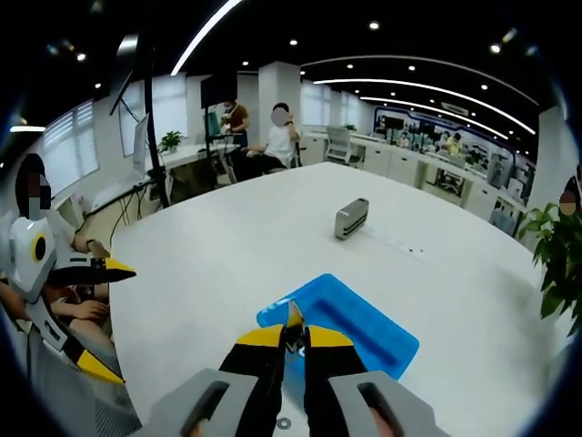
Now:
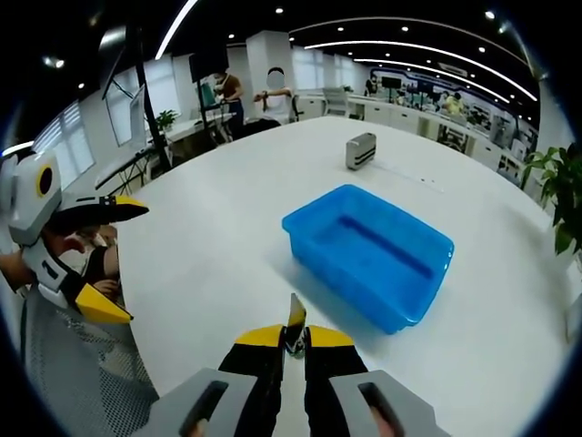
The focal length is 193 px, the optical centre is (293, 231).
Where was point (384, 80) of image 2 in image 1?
[387, 120]
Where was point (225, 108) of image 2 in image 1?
[230, 140]
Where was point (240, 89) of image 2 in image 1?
[247, 121]
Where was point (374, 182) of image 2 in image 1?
[360, 253]
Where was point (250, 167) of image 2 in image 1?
[241, 225]
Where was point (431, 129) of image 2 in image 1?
[429, 173]
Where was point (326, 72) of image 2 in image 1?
[333, 108]
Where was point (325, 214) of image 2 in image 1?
[302, 302]
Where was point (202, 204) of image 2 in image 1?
[191, 262]
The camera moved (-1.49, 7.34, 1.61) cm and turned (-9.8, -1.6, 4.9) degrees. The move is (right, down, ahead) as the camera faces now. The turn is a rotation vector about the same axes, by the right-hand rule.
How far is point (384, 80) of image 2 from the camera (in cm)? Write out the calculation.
Same point in image 1: (387, 120)
Lens distortion: too large to triangulate
Depth ≈ 302.1 cm
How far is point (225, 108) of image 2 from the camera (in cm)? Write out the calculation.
Same point in image 1: (230, 140)
Lens distortion: too large to triangulate
Depth ≈ 190.1 cm
